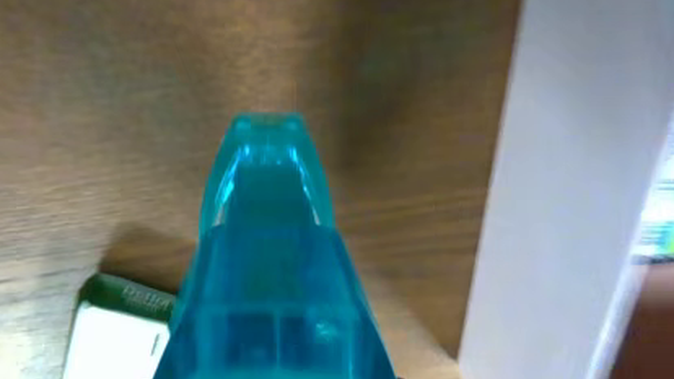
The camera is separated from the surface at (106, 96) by 20.1 centimetres.
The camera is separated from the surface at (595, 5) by 15.9 centimetres.
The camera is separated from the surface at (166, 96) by 20.3 centimetres.
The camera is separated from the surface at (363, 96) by 20.9 centimetres.
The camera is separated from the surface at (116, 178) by 21.3 centimetres.
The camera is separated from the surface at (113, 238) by 22.3 centimetres.
